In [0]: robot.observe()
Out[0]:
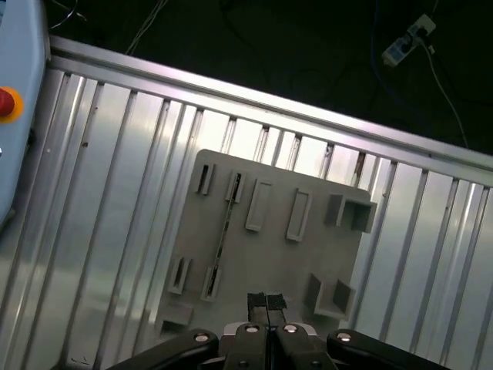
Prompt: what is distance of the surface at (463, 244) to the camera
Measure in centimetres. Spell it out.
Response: Thirty-six centimetres.

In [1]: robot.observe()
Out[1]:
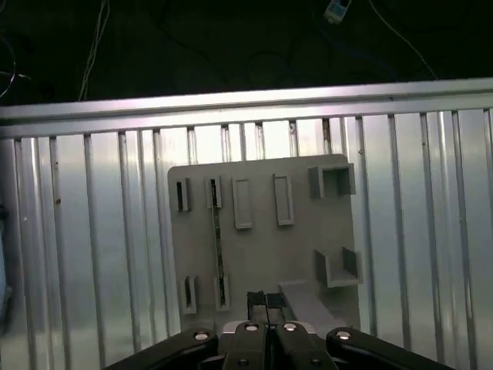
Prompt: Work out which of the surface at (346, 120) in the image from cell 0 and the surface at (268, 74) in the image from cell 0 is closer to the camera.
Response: The surface at (346, 120) in the image from cell 0.

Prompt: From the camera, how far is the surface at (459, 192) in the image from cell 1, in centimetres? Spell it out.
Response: Thirty-six centimetres.

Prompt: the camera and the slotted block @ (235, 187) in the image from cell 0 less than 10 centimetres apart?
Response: No.

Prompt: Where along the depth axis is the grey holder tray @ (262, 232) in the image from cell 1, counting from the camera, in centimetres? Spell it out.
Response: Thirty-five centimetres.

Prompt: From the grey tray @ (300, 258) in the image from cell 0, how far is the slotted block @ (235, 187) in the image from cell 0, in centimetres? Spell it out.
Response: Eleven centimetres.

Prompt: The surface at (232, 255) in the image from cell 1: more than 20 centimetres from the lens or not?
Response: Yes.

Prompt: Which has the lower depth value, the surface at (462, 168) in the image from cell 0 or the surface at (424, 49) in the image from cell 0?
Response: The surface at (462, 168) in the image from cell 0.

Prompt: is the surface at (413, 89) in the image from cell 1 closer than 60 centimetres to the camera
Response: Yes.

